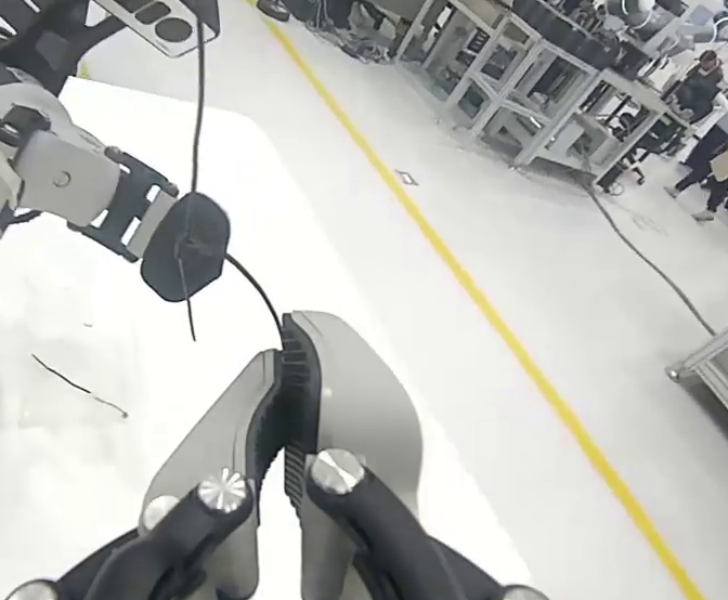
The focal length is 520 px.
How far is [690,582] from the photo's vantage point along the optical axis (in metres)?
1.979

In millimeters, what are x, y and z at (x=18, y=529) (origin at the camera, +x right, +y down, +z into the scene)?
(-243, 163, 314)

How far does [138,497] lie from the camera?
0.383 meters

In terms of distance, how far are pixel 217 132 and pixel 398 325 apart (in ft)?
4.516

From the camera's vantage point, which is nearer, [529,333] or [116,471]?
[116,471]

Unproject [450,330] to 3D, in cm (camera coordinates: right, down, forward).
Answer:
(37.5, 12.6, 230.8)

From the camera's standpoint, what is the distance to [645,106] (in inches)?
190.34

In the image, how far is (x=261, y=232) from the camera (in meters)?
0.743

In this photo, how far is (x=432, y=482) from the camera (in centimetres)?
58.0

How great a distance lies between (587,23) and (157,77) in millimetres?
3070

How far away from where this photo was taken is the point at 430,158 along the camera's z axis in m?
3.781

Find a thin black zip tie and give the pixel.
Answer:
(258, 287)

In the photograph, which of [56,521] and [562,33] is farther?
[562,33]

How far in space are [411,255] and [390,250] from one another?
13.0 centimetres

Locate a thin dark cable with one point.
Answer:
[200, 59]

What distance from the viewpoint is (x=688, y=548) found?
6.923 feet

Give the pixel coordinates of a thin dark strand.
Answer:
[82, 389]

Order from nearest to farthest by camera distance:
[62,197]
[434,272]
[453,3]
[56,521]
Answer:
[62,197]
[56,521]
[434,272]
[453,3]

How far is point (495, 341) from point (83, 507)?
224.2cm

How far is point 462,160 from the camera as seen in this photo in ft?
13.374
